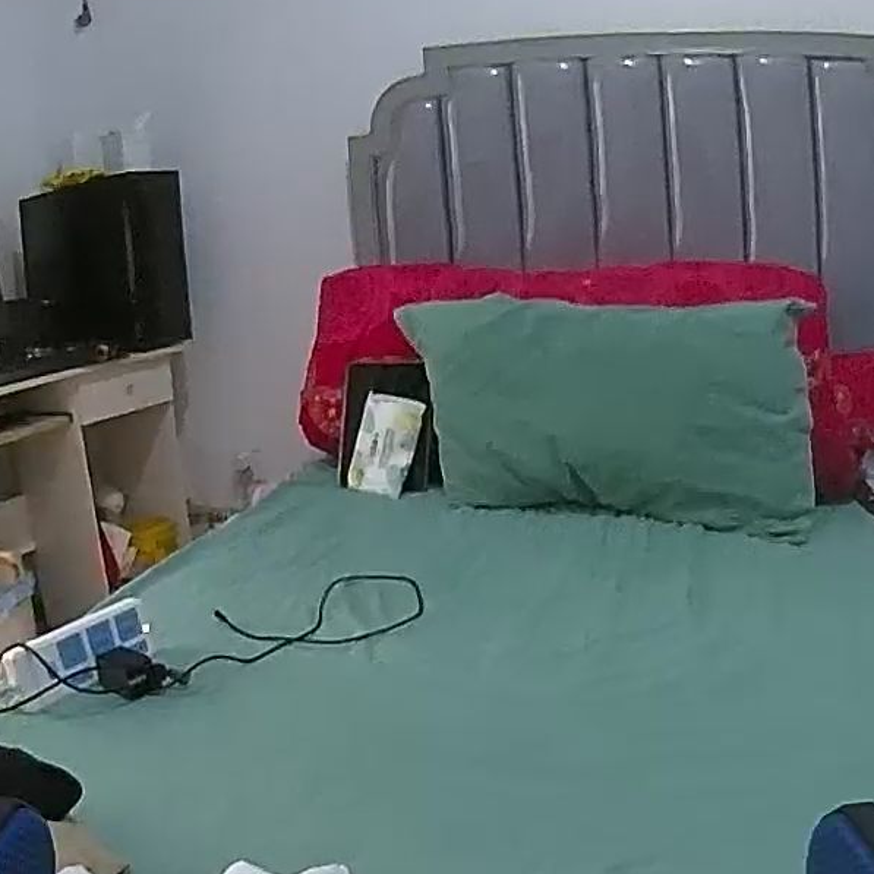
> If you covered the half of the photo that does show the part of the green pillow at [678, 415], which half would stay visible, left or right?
left
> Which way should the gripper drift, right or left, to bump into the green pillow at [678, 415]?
right
